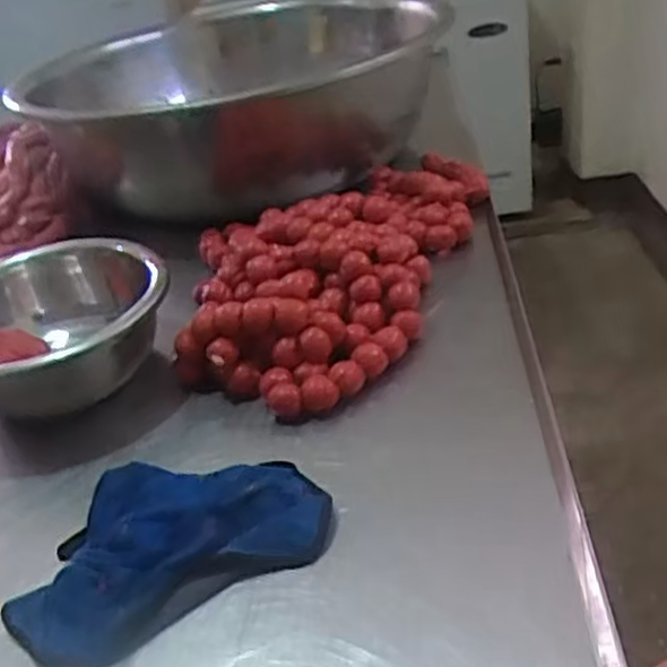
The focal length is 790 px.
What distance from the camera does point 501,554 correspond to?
65.6 cm

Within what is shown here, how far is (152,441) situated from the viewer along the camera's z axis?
2.581ft

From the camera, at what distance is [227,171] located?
1163mm

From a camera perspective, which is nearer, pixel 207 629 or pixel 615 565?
pixel 207 629

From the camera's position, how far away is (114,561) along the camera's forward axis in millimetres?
629

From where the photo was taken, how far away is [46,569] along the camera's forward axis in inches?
26.84

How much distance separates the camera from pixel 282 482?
68.9 centimetres

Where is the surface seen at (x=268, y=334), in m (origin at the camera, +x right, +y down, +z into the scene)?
(-0.069, 0.001, 0.837)

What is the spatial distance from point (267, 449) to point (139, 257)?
1.054ft

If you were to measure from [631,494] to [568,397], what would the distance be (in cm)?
39.7

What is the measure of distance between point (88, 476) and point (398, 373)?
333 millimetres

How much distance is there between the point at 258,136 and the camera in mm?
1114

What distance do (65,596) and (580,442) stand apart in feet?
5.023

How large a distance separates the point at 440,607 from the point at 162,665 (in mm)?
213

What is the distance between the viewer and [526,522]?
698 millimetres

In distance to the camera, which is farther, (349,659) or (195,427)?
(195,427)

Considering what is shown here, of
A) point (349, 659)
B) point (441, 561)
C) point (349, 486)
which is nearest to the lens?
point (349, 659)

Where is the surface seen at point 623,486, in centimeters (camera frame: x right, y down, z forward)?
(64.2, 33.9, 171.9)

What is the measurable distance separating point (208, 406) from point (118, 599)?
0.876ft

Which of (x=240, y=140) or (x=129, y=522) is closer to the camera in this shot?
(x=129, y=522)

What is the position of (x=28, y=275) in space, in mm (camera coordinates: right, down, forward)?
(-345, -66, 901)

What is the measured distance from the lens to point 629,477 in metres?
1.747

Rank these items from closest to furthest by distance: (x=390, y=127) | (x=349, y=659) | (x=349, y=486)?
(x=349, y=659), (x=349, y=486), (x=390, y=127)
